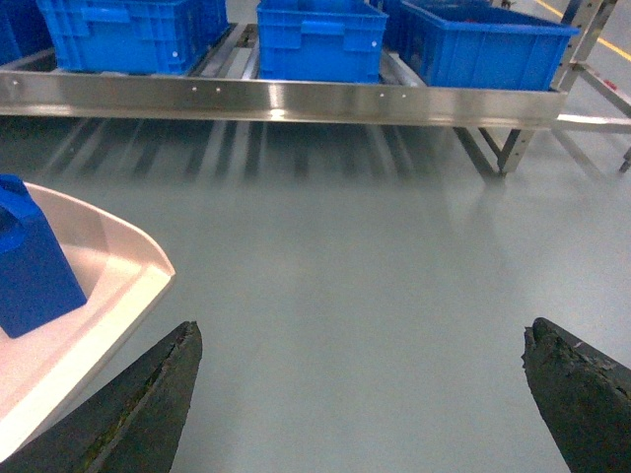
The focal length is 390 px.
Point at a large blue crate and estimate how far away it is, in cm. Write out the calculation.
Pixel: (134, 36)
Edges: (52, 36), (204, 36)
Span in pixels = 204 - 52 = 152 px
True span ≈ 39.8 cm
Distance from the camera = focal length · true span / span in pixels = 390 · 39.8 / 152 = 102.1 cm
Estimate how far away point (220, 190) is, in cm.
121.6
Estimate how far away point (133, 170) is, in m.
1.26
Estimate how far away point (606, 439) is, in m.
0.07
